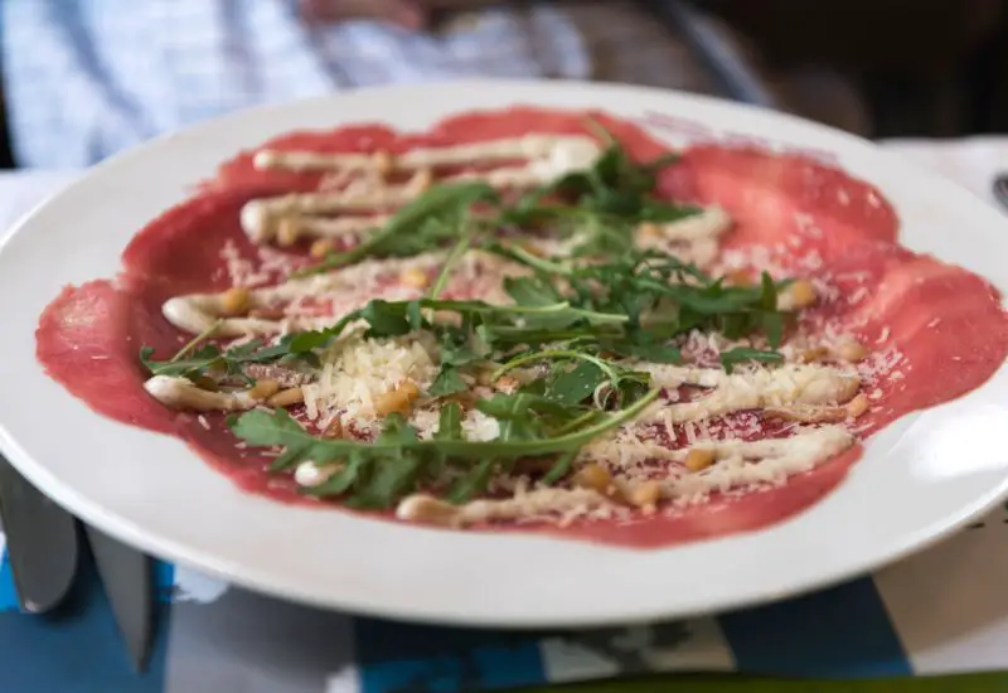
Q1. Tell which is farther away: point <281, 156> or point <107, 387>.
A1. point <281, 156>

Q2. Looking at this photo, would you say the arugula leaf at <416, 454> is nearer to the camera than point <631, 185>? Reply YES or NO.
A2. YES

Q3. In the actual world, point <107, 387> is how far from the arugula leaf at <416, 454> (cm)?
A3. 9.0 cm

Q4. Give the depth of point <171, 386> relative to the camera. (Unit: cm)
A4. 48.0 cm

